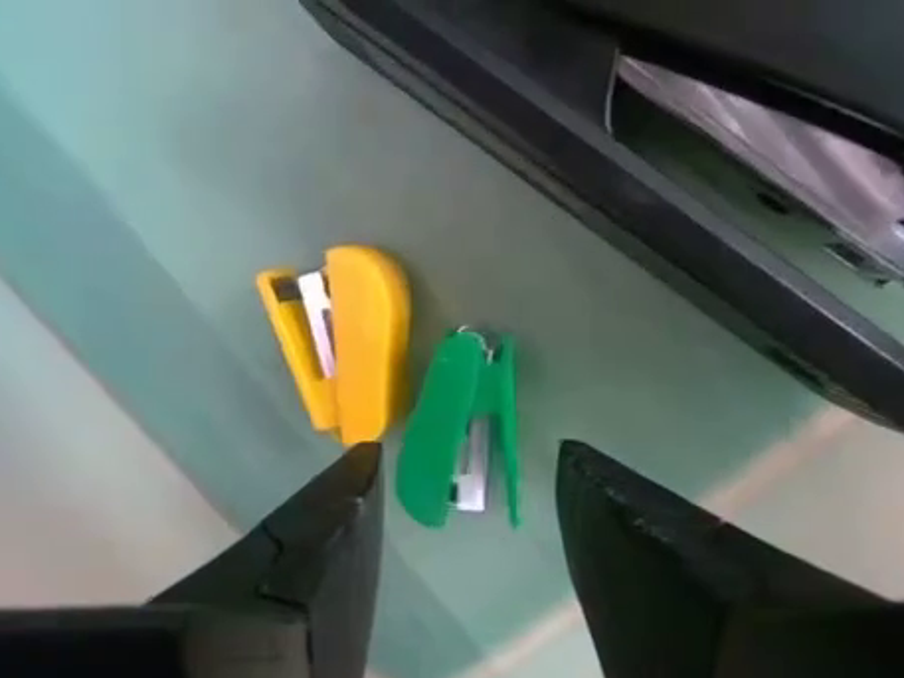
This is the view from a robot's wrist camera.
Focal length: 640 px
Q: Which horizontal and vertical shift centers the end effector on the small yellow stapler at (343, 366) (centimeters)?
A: 2.4 cm to the left; 1.0 cm up
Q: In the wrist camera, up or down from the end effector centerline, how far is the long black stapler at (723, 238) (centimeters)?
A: 3.9 cm up
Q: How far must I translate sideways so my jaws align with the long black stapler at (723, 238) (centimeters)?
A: 3.7 cm to the right
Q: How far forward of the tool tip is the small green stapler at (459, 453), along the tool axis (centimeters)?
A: 1.5 cm
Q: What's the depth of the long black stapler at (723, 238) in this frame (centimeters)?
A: 9.7 cm
